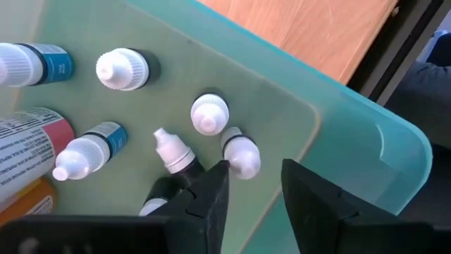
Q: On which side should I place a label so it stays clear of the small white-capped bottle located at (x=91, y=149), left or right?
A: right
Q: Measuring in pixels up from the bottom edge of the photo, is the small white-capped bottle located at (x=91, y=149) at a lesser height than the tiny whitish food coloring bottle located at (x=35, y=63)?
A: yes
